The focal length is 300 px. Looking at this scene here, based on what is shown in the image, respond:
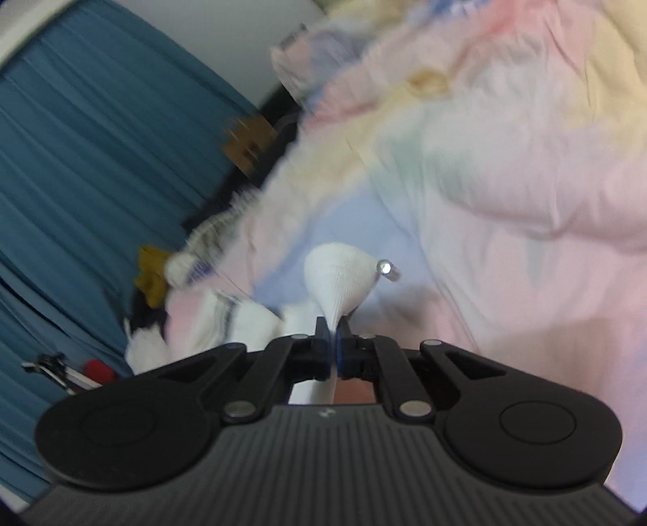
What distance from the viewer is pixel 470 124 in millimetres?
282

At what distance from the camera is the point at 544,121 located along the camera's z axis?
0.679 ft

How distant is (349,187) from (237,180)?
123.5 cm

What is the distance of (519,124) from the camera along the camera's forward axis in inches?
9.09

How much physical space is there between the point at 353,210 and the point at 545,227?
9.98 inches

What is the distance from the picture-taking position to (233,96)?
1531 mm

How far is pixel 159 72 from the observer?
1.27 m

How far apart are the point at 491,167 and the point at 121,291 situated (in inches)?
63.66

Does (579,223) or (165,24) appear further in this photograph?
(165,24)

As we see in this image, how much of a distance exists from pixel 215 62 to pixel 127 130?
24.81 inches

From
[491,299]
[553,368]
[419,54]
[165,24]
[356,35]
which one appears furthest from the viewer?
[165,24]

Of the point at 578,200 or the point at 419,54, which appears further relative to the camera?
the point at 419,54

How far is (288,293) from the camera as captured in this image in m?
0.39

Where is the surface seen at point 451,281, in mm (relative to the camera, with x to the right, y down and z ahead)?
(101, 23, 238)

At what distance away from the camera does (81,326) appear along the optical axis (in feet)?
3.65

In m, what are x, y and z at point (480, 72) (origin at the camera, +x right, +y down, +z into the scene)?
(0.206, -0.251, 0.319)

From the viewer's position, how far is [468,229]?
24.7cm

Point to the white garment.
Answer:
(339,279)
